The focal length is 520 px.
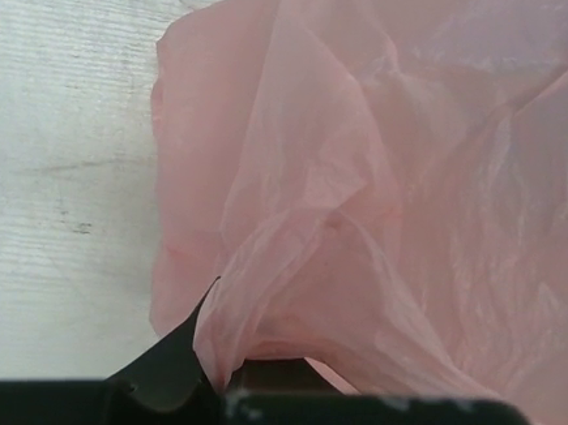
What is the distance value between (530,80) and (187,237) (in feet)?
0.627

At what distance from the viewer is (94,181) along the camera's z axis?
0.265 metres

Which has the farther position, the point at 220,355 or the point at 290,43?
the point at 290,43

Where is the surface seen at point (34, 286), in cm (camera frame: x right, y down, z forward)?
(-13.4, 4.0, 26.6)

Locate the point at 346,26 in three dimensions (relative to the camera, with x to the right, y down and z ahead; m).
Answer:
(0.030, -0.089, 0.250)

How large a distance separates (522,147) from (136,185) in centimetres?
20.1

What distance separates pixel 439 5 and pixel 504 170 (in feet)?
0.289

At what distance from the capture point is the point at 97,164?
0.866 feet

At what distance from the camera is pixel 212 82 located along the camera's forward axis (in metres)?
0.260

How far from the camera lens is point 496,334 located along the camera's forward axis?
269 millimetres

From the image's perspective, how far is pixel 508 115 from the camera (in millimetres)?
267

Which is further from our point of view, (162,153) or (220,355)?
(162,153)

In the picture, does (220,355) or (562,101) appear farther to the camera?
(562,101)

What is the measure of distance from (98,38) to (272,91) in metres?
0.092

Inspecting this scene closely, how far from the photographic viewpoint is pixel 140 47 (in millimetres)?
259

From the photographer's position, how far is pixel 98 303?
0.907 ft

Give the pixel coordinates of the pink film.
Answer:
[426, 149]

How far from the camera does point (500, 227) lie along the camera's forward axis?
0.272 m
